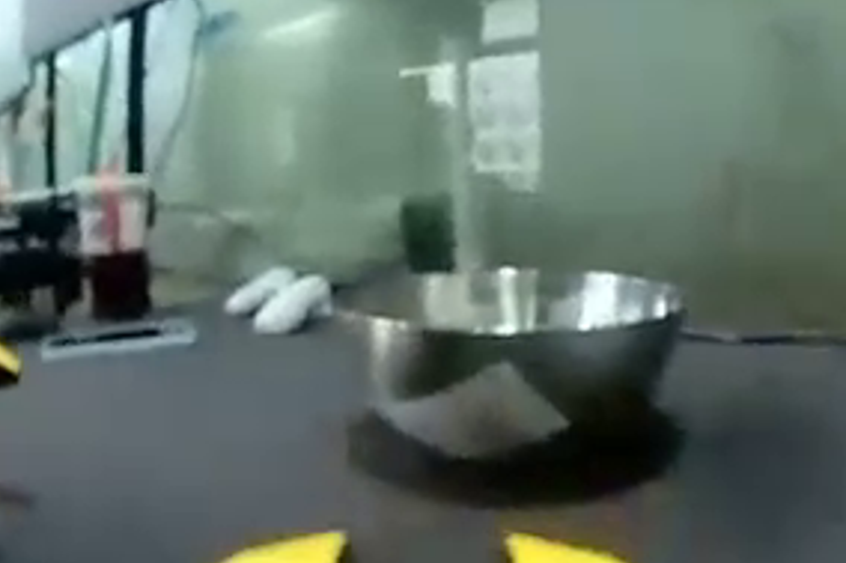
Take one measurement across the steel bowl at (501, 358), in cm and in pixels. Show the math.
Physical size ≈ 14.9 cm
Opposite edges: (369, 372), (675, 346)
Apparent size = √((675 − 369)² + (372 − 346)²) = 307 px
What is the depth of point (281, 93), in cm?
114.1
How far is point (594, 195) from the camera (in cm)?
74.5
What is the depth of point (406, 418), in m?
0.303
